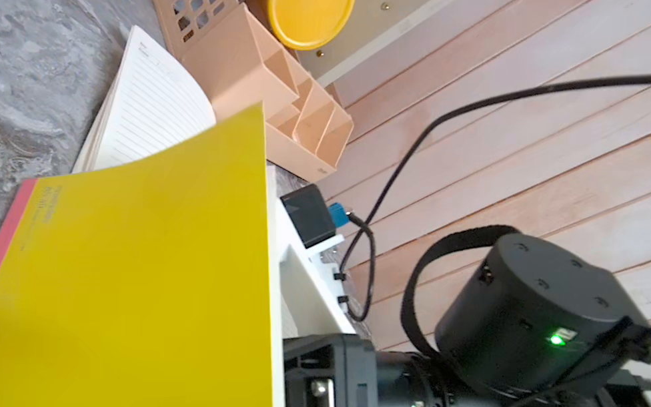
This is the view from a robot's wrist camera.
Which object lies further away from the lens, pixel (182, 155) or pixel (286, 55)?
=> pixel (286, 55)
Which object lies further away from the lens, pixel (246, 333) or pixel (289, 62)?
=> pixel (289, 62)
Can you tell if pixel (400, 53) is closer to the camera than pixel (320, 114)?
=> no
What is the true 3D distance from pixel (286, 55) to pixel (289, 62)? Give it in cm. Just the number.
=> 1.3
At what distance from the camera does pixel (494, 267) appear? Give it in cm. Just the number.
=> 23.2
